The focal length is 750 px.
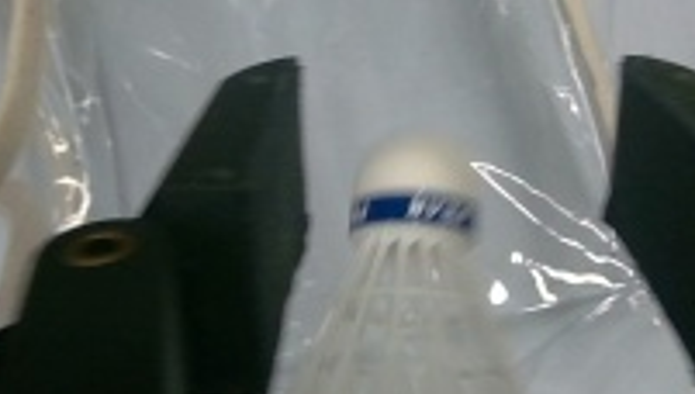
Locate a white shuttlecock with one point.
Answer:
[409,378]

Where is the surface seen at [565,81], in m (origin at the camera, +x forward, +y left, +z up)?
(0.334, -0.100, 0.053)

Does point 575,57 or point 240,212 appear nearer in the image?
point 240,212

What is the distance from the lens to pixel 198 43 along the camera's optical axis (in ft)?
1.16

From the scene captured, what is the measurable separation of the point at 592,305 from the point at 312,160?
5.39 inches

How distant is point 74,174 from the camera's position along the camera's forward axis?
1.124 feet

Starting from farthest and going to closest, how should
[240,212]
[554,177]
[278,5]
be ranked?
[278,5], [554,177], [240,212]

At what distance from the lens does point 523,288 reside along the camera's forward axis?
1.053 feet

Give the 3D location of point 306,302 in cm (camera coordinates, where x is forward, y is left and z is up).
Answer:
(32.8, 1.7, -4.4)

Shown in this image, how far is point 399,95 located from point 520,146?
0.195ft

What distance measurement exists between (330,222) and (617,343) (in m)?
0.13

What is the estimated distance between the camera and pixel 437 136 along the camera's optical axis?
13.18 inches

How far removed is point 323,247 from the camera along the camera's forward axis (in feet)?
1.09

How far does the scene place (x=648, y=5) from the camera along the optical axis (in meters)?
0.34

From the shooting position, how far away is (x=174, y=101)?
34.9cm

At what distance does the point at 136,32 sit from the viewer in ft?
1.17

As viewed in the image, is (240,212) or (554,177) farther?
(554,177)

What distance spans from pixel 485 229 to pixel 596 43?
100 mm
